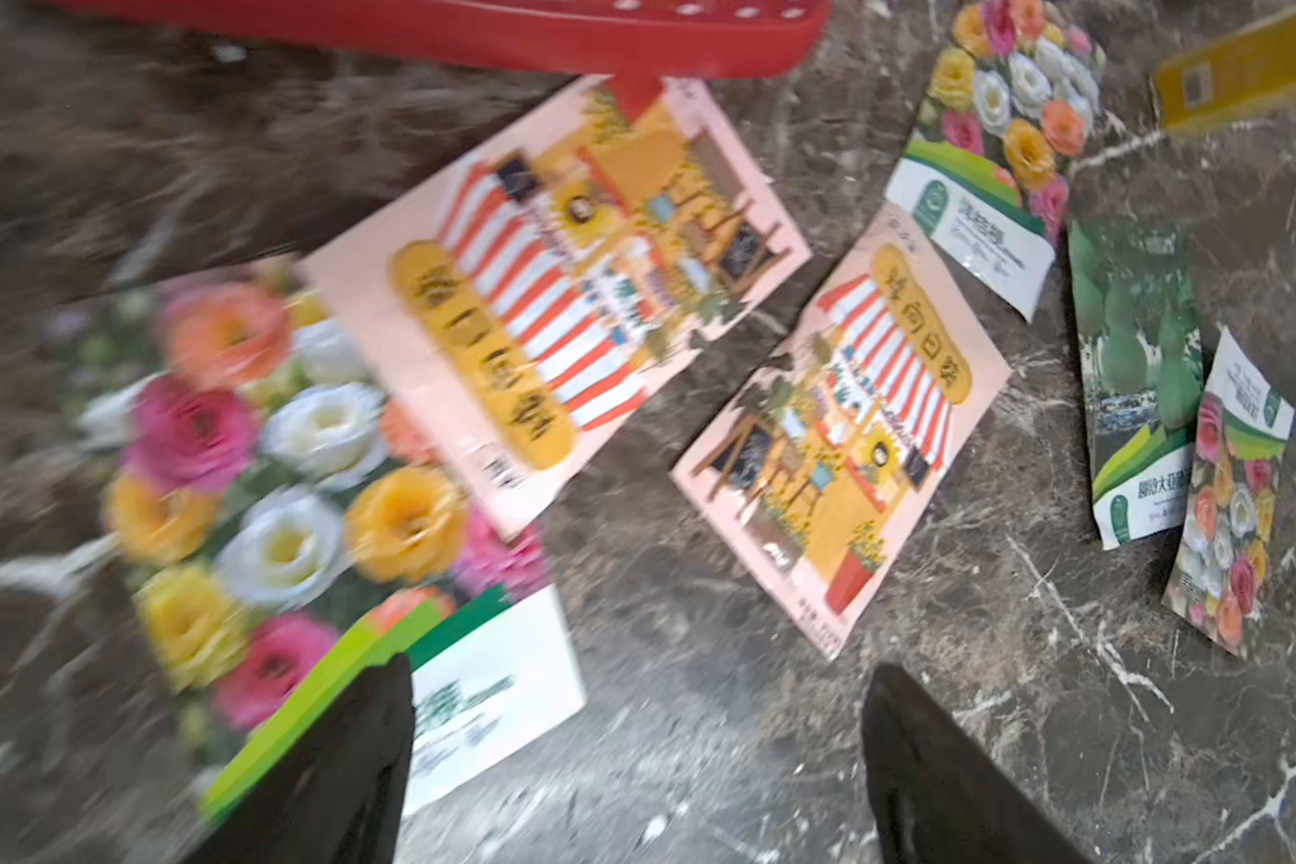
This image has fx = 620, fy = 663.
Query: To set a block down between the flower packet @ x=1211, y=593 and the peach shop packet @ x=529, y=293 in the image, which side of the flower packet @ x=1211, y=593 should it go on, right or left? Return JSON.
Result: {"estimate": "left"}
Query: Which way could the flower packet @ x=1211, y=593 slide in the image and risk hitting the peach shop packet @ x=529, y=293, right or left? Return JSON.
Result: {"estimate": "left"}
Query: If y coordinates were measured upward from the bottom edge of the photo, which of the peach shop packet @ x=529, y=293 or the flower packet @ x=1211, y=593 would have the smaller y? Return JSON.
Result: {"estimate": "the flower packet"}
